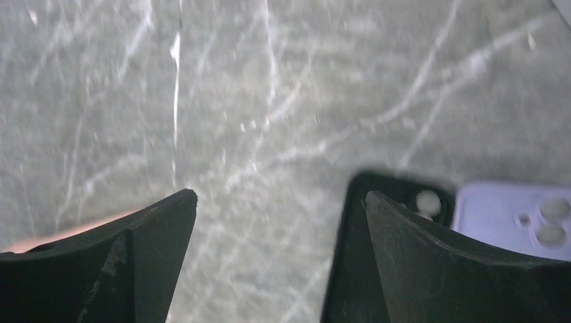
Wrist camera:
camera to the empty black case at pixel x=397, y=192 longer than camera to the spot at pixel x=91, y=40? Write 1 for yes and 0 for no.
0
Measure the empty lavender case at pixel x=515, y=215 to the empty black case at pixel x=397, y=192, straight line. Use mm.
76 mm
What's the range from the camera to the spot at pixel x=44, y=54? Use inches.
12.0 in
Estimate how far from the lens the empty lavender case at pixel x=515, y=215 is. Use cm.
19.4 cm
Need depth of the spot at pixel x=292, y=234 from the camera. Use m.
0.253 m
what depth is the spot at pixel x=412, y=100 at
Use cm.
20.3 cm
